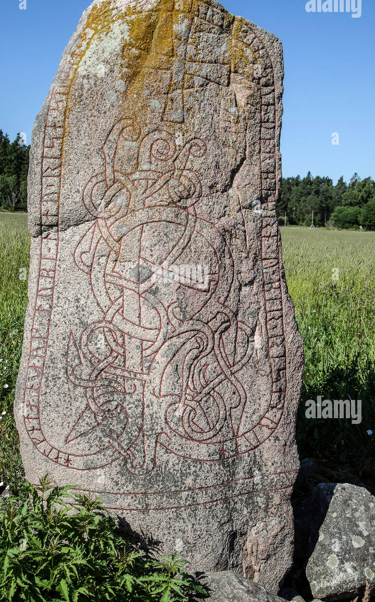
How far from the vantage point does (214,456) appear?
2335 mm

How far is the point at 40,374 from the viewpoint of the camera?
7.39 ft

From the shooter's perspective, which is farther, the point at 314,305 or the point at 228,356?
the point at 314,305

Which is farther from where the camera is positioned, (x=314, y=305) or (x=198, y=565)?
(x=314, y=305)

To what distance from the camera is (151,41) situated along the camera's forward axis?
2276mm

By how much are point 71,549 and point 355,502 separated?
1.56 meters

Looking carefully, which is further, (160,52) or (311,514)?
(311,514)

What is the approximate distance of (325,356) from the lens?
4.33 metres

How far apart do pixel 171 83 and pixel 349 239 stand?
56.2 ft

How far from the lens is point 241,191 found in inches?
94.5

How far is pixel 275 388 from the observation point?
244cm

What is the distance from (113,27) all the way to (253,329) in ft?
5.02

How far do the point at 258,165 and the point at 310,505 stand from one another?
186 centimetres

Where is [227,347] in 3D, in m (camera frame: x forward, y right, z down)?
(2.37, 0.19, 0.22)

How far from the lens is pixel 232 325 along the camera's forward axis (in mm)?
2375

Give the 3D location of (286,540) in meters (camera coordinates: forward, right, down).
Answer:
(2.48, 0.49, 1.18)

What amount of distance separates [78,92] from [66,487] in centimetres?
169

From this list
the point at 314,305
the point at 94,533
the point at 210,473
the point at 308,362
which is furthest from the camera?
the point at 314,305

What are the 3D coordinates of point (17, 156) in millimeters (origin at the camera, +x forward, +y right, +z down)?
(43999, -15045, -12786)

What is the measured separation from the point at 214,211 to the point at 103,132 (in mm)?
617

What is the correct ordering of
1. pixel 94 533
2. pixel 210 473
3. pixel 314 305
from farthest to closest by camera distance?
pixel 314 305
pixel 210 473
pixel 94 533

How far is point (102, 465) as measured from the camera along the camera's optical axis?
2257mm

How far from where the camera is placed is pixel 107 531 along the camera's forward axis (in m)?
1.97
